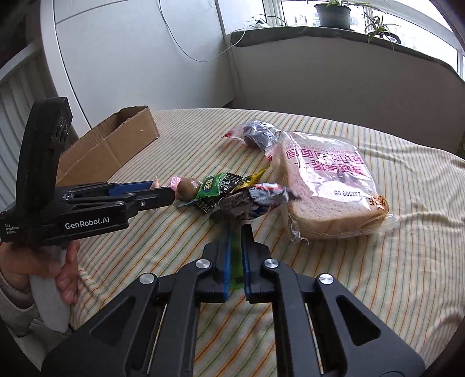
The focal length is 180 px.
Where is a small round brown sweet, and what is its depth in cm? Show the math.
Pixel: (188, 186)
Opposite edges: (182, 200), (192, 177)
Apparent size = √((192 − 182)² + (200 − 177)²) = 25 px
Real size ≈ 2.5 cm
Distance = focal length × real size ÷ apparent size = 180 × 2.5 ÷ 25 = 18.0 cm
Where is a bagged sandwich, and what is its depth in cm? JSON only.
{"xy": [341, 202], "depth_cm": 9.9}
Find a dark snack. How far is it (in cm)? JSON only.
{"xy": [252, 202], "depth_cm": 10.6}
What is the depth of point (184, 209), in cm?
17.0
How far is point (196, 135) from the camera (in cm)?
27.6
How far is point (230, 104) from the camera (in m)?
0.770
